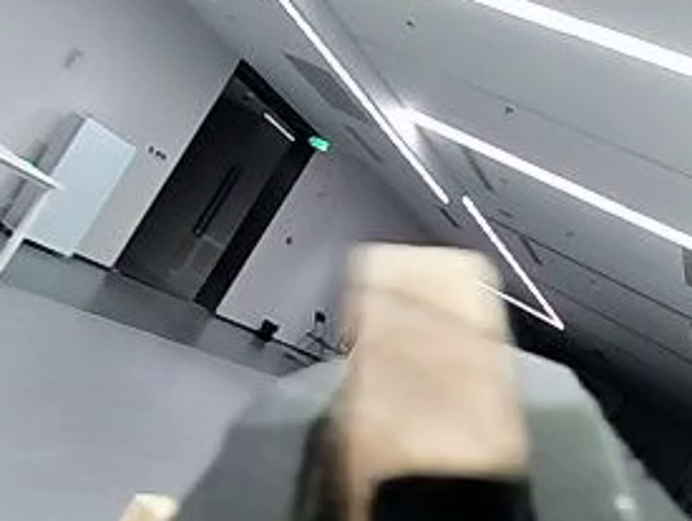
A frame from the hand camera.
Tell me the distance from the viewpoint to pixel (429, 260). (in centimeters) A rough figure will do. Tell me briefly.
Depth: 9 cm.
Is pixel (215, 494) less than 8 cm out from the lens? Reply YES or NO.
YES
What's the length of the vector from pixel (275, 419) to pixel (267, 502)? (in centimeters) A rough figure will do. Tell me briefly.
They're about 1 cm apart.
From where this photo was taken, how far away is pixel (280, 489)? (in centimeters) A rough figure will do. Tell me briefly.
I'd estimate 6 cm.
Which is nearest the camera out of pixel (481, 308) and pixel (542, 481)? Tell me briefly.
Pixel (542, 481) is in front.
